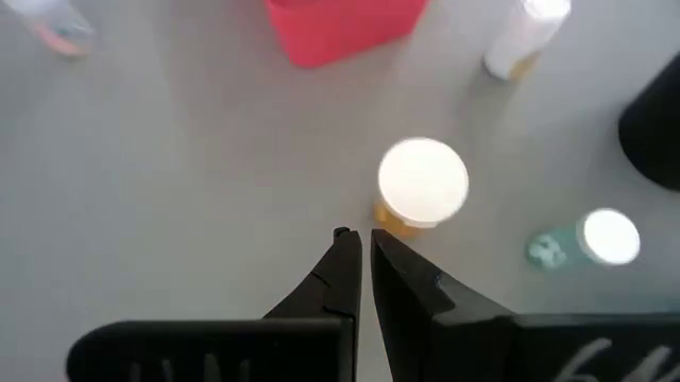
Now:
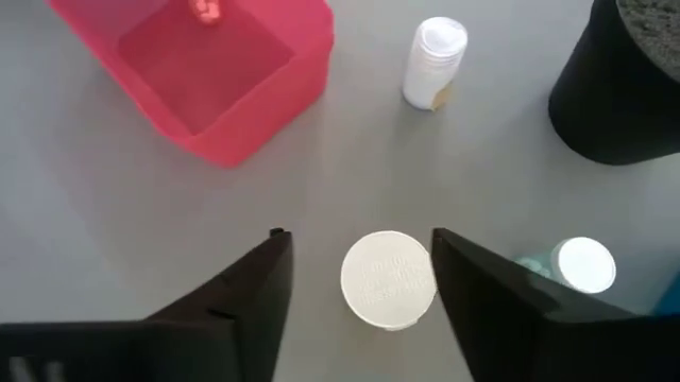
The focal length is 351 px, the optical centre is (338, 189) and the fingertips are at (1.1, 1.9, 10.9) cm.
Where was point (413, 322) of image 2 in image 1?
[435, 223]
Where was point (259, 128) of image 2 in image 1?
[344, 38]
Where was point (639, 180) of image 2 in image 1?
out of view
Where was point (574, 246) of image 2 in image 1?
[602, 218]
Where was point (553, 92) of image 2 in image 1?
[629, 108]
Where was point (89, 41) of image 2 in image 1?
out of view
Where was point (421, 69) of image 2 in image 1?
[515, 30]
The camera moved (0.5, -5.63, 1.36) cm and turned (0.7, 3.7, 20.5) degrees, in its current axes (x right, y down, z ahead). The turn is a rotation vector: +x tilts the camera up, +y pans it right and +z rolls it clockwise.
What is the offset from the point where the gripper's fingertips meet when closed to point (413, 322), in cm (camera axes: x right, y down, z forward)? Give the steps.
Match in image 1: (435, 223)
Lens distortion: small
Corrected for the turn = (435, 223) rotated by (-0.7, -3.7, -20.5) degrees = (418, 195)
Disparity in y = 195 − 322 = -127 px
Pixels from centre = 195 − 189 = 6 px
Depth = (focal length × move down − pixels from centre × move ahead) / disparity = (351 × (-5.63) − 6 × 1.36) / (-127) = (-1976.13 − 8.16) / (-127) = -1984.29 / (-127) = 15.6 cm
Right of the camera = (x − centre x) × depth / focal length = (413 − 338) × 15.6 / 351 = 3.3 cm
Down from the camera = (y − centre y) × depth / focal length = (322 − 189) × 15.6 / 351 = 5.9 cm
Offset = (right, down, depth) − fingertips = (3.3, 5.9, 15.6) − (1.1, 1.9, 10.9) = (2.2, 4.0, 4.7) cm
Would the fingertips close on that exact spot? no
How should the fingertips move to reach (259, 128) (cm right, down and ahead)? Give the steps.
Match in image 1: (344, 38)
Lens distortion: small
Corrected for the turn = (344, 38) rotated by (-0.7, -3.7, -20.5) degrees = (269, 54)
Disparity in y = 54 − 128 = -74 px
Pixels from centre = 54 − 189 = -135 px
Depth = (focal length × move down − pixels from centre × move ahead) / disparity = (351 × (-5.63) − (-135) × 1.36) / (-74) = (-1976.13 − (-183.6)) / (-74) = -1792.53 / (-74) = 24.2 cm
Right of the camera = (x − centre x) × depth / focal length = (259 − 338) × 24.2 / 351 = -5.4 cm
Down from the camera = (y − centre y) × depth / focal length = (128 − 189) × 24.2 / 351 = -4.2 cm
Offset = (right, down, depth) − fingertips = (-5.4, -4.2, 24.2) − (1.1, 1.9, 10.9) = (-6.5, -6.1, 13.3) cm
Would the fingertips close on that exact spot? no
